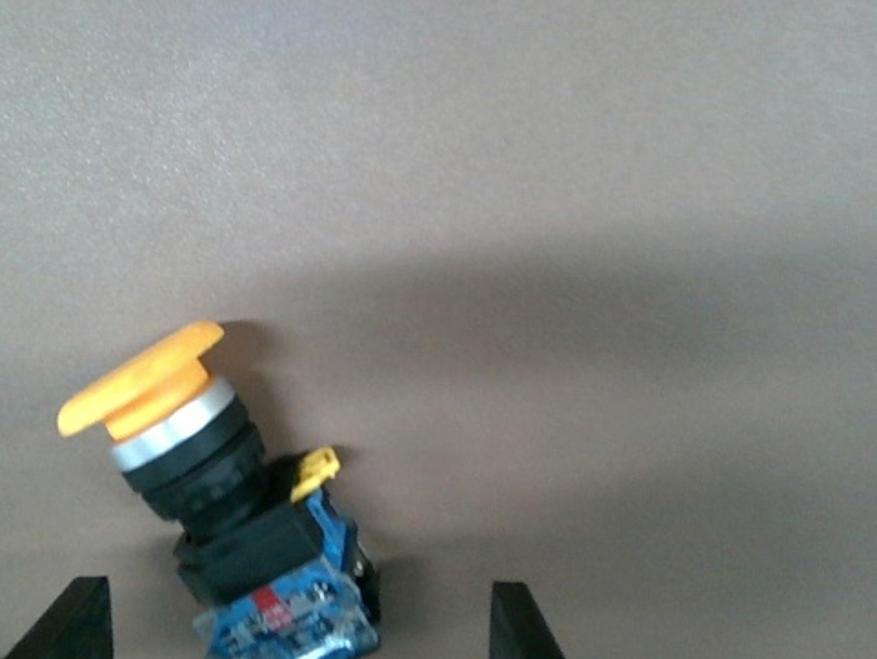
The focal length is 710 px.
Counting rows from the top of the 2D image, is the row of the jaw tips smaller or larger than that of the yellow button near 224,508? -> larger
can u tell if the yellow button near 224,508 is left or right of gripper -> left
